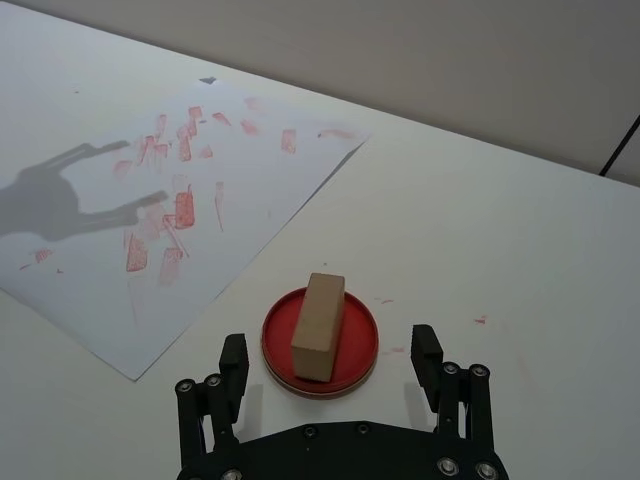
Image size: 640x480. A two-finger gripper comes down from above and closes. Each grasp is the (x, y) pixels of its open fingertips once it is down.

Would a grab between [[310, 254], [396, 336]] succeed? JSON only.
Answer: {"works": false, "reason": "slips"}

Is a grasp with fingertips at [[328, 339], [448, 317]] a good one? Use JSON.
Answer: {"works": false, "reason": "finger_hits_object"}

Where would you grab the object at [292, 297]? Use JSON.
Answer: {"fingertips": [[242, 327], [398, 342]]}

